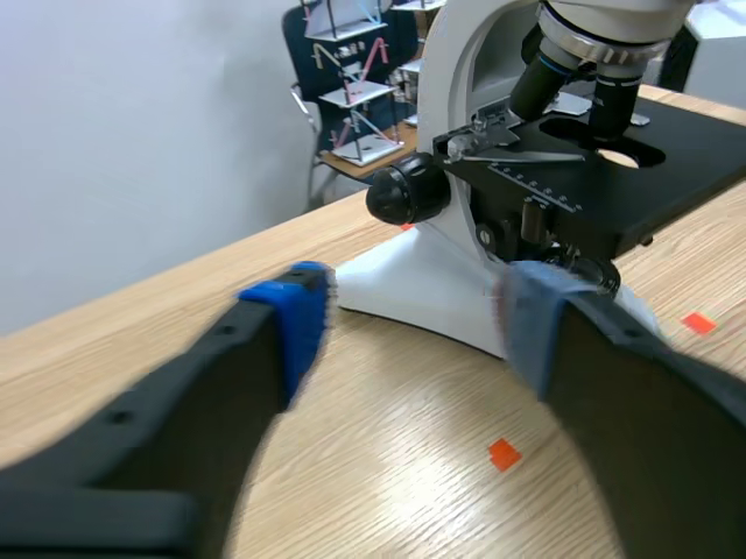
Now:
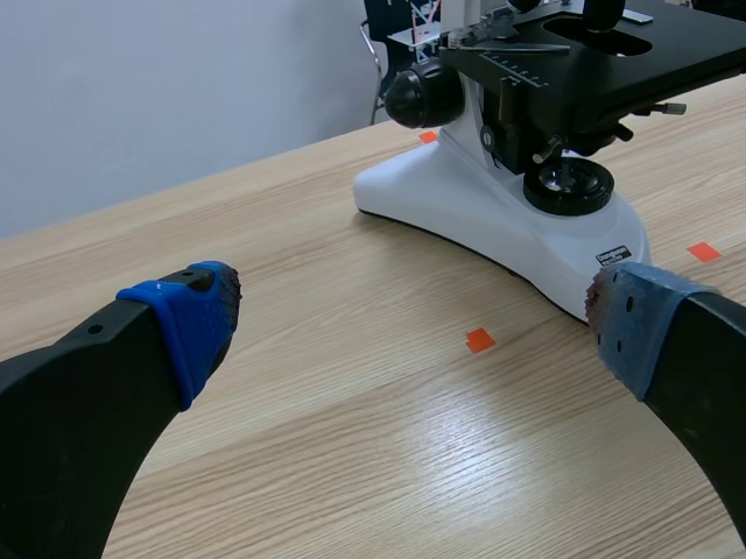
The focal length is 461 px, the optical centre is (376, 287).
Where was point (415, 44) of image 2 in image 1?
[350, 105]
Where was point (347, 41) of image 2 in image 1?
[275, 99]
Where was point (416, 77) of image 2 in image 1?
[399, 174]
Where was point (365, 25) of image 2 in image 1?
[296, 87]
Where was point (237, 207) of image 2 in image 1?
[198, 312]
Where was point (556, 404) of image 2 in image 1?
[605, 525]
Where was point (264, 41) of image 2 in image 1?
[192, 108]
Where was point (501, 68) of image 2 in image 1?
[520, 185]
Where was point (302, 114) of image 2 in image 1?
[237, 177]
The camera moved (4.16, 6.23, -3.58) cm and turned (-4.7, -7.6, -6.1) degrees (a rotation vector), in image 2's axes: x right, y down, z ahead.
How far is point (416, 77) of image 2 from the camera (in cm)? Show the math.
Same point in image 1: (399, 174)
Lens distortion: small
Corrected for the turn = (399, 174) rotated by (4.7, 7.6, 6.1) degrees = (477, 137)
Disparity in x = 477 - 416 = 61 px
Pixels from centre = 477 - 376 = 101 px
Depth = (focal length * move right - pixels from centre * move ahead) / disparity = (461 * 4.16 - 101 * (-3.58)) / 61 = (1917.76 - (-361.58)) / 61 = 2279.34 / 61 = 37.4 cm
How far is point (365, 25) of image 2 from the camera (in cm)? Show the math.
Same point in image 1: (296, 87)
Lens distortion: small
Corrected for the turn = (296, 87) rotated by (4.7, 7.6, 6.1) degrees = (380, 38)
Disparity in x = 380 - 365 = 15 px
Pixels from centre = 380 - 376 = 4 px
Depth = (focal length * move right - pixels from centre * move ahead) / disparity = (461 * 4.16 - 4 * (-3.58)) / 15 = (1917.76 - (-14.32)) / 15 = 1932.08 / 15 = 128.8 cm
